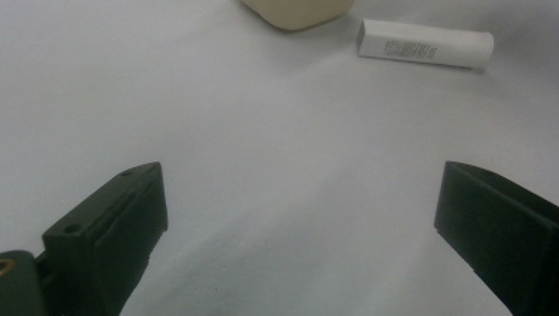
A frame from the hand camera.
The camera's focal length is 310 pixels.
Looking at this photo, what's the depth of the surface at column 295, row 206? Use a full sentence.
The surface at column 295, row 206 lies at roughly 15 cm from the camera.

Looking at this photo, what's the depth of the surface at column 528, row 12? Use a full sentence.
The surface at column 528, row 12 lies at roughly 30 cm from the camera.

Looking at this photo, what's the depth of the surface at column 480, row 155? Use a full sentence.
The surface at column 480, row 155 lies at roughly 18 cm from the camera.

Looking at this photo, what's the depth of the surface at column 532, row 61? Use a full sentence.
The surface at column 532, row 61 lies at roughly 25 cm from the camera.

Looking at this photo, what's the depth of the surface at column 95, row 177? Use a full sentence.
The surface at column 95, row 177 lies at roughly 14 cm from the camera.

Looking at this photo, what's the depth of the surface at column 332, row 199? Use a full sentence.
The surface at column 332, row 199 lies at roughly 15 cm from the camera.

